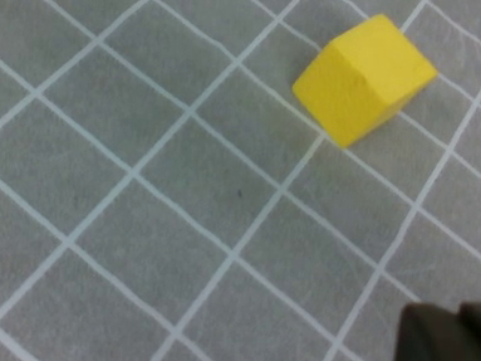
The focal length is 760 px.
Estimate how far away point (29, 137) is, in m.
0.282
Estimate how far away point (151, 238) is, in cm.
27.7
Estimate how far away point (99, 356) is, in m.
0.249
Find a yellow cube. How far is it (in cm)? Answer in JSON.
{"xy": [371, 69], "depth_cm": 30.5}
